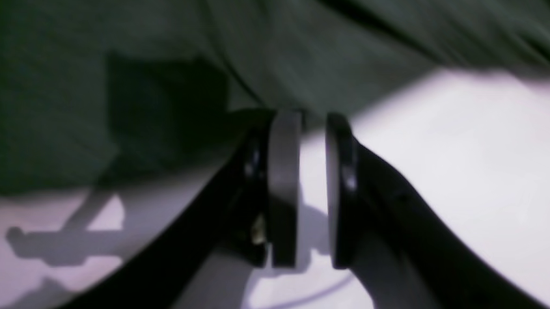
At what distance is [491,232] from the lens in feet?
0.600

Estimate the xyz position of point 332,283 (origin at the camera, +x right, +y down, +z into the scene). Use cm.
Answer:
(3.1, 6.8, 18.3)

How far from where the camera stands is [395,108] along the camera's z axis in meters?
0.153

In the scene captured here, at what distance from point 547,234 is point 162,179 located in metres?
0.206

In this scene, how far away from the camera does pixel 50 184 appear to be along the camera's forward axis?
0.485ft

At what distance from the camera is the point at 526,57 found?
0.151 metres

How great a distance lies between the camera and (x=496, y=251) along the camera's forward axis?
0.615ft

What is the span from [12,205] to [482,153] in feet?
0.688

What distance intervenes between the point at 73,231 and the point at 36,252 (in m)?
0.019

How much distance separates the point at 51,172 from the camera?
145 mm

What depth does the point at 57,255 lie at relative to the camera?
164 mm

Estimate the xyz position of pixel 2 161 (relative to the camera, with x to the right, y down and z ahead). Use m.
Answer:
(-0.100, 0.003, 0.141)

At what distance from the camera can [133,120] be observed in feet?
0.461

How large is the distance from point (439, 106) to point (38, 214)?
0.180m

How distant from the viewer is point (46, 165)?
0.144 m

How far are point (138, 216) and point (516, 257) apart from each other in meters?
0.202

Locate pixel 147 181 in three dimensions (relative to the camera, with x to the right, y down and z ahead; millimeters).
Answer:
(-51, 11, 149)
